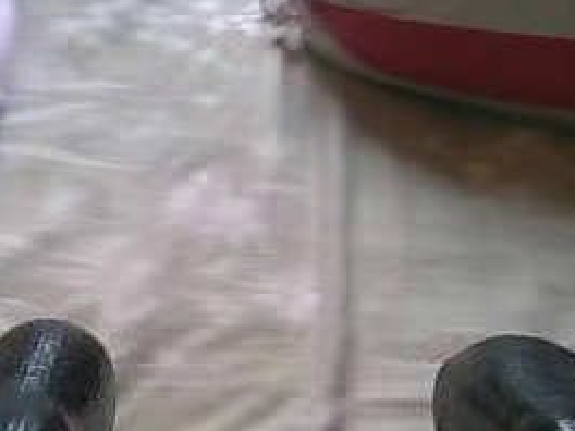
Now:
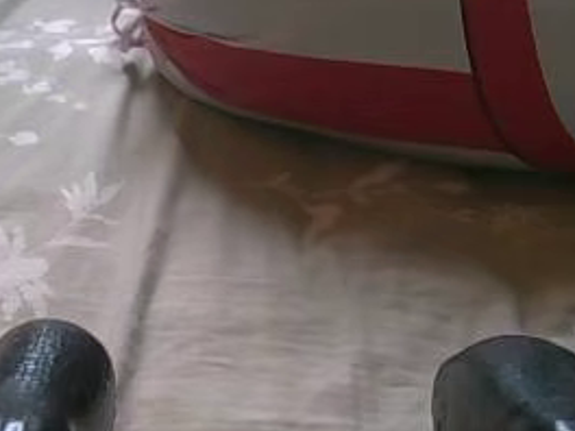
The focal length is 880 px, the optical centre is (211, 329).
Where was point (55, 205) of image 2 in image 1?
[248, 156]
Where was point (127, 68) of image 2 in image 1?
[278, 42]
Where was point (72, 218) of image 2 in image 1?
[266, 167]
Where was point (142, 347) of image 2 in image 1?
[354, 273]
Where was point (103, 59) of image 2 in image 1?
[255, 33]
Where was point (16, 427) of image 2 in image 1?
on the gripper
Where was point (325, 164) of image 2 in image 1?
[470, 127]
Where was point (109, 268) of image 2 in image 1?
[308, 210]
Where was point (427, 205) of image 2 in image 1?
[566, 164]
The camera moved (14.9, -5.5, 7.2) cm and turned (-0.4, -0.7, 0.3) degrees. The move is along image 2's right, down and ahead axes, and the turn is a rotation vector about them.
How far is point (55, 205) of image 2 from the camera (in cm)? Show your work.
Same point in image 1: (248, 156)
Lens distortion: small
Without the rotation = (248, 156) rotated by (0.4, 0.7, -0.3) degrees = (258, 149)
Disparity in x = 258 - 55 = 203 px
Pixels from centre = 258 - 211 = 47 px
Depth = (focal length · move right - pixels from centre · move ahead) / disparity = (880 · 14.9 - 47 · 7.2) / 203 = (13112 - 338.4) / 203 = 12773.6 / 203 = 62.9 cm
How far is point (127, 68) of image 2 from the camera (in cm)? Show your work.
Same point in image 1: (278, 42)
Lens distortion: small
Without the rotation = (278, 42) rotated by (0.4, 0.7, -0.3) degrees = (287, 35)
Disparity in x = 287 - 127 = 160 px
Pixels from centre = 287 - 211 = 76 px
Depth = (focal length · move right - pixels from centre · move ahead) / disparity = (880 · 14.9 - 76 · 7.2) / 160 = (13112 - 547.2) / 160 = 12564.8 / 160 = 78.5 cm
